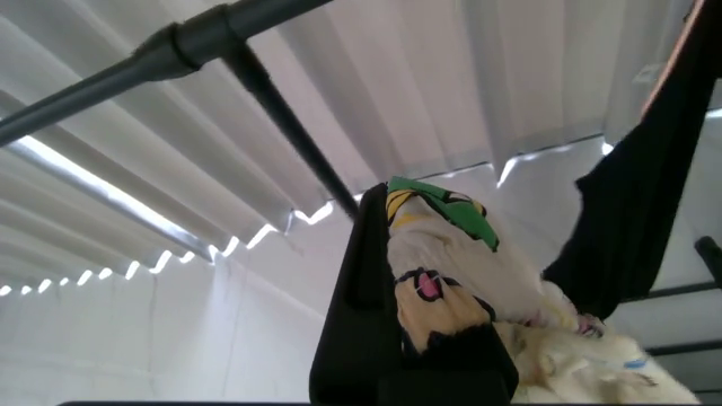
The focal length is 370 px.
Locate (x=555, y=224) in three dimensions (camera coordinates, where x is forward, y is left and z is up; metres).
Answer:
(1.188, -0.645, -0.066)

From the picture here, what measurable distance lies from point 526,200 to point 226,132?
1.039m

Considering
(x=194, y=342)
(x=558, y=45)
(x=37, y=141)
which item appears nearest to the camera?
(x=558, y=45)

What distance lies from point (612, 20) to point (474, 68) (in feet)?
1.169

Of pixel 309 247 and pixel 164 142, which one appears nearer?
pixel 164 142

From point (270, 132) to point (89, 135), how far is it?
558mm

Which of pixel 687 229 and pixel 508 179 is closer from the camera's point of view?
pixel 687 229

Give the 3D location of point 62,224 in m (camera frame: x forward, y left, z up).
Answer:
(1.516, 1.245, -0.085)

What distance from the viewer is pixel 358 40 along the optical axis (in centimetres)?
95.7

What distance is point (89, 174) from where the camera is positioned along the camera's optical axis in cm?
127.4

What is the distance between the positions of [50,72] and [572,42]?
1393mm

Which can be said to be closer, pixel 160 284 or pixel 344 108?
pixel 344 108

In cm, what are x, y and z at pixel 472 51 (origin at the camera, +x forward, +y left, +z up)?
(93.4, -29.2, 39.5)

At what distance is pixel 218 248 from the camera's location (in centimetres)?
167.9

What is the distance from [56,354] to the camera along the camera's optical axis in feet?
5.801

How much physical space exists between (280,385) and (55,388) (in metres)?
1.211

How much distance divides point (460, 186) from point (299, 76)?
722 millimetres

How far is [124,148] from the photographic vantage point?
119.6 centimetres

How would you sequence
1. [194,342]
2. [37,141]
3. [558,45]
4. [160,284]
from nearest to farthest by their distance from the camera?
[558,45]
[37,141]
[194,342]
[160,284]

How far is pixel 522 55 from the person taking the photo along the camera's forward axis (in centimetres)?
101.9

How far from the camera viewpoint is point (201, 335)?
149.6 cm

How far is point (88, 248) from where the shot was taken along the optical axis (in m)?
1.687

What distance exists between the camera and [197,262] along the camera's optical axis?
1.714 m
